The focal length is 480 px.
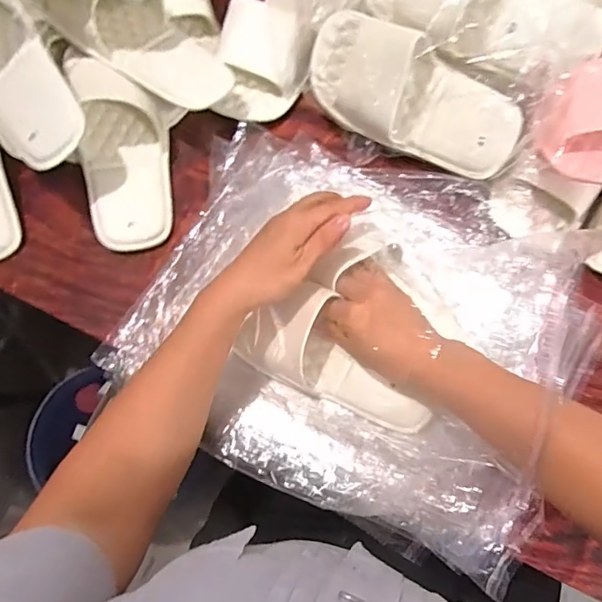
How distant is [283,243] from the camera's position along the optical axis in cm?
41.7

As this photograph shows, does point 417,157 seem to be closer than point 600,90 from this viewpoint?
No

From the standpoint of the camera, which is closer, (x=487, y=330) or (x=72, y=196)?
(x=487, y=330)

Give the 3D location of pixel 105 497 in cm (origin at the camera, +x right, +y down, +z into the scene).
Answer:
(-14.9, 15.3, 36.2)

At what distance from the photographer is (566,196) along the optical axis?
1.665 ft

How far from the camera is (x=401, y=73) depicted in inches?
20.02

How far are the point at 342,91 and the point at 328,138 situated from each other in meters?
0.062

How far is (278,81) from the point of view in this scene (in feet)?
1.960

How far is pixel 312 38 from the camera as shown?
1.896 feet

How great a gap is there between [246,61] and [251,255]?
29.9 centimetres

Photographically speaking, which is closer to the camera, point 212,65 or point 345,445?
point 345,445

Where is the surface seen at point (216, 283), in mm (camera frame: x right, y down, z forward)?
(-68, -11, 410)

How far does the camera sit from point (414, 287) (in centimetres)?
50.7

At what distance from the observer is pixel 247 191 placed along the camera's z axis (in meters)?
0.543

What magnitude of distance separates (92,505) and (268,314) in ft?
0.696

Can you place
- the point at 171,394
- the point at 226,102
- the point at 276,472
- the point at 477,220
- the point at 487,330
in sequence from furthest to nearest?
the point at 226,102
the point at 477,220
the point at 487,330
the point at 276,472
the point at 171,394

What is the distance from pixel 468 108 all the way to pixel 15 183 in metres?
0.499

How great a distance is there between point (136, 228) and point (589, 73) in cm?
47.6

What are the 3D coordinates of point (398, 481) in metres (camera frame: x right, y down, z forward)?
(0.091, 0.168, 0.416)

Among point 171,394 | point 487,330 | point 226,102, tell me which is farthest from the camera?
point 226,102

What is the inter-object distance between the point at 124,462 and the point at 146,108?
15.29 inches

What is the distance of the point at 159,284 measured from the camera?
510mm

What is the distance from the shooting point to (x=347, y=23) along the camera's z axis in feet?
1.837
